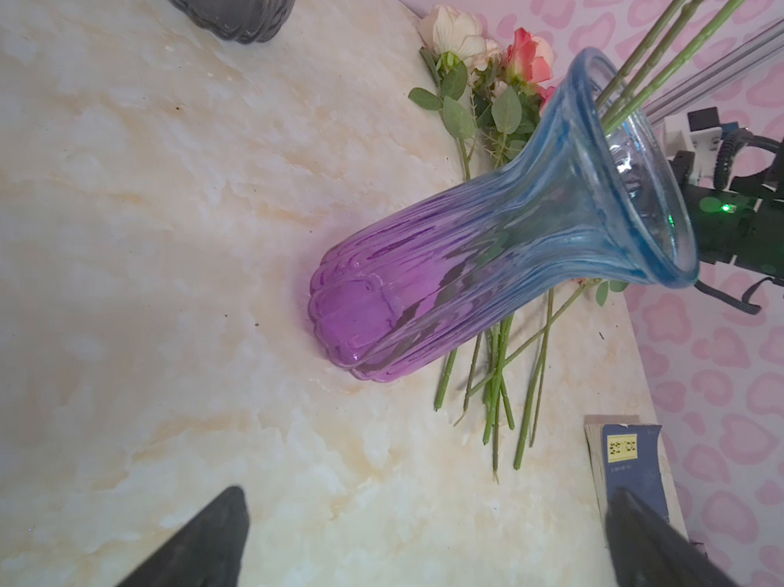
Whats the length of the white rose at (450,30)
Report lengths in centimeters. Leave out the unit.
9.0
How far do you reckon the purple-blue vase at (579,210) is from the blue book at (620,443)? Report lengths in centimeters. Leave out the unit.
46.7
Is the purple-blue vase at (579,210) or is the blue book at (620,443) the farther one from the camera?
blue book
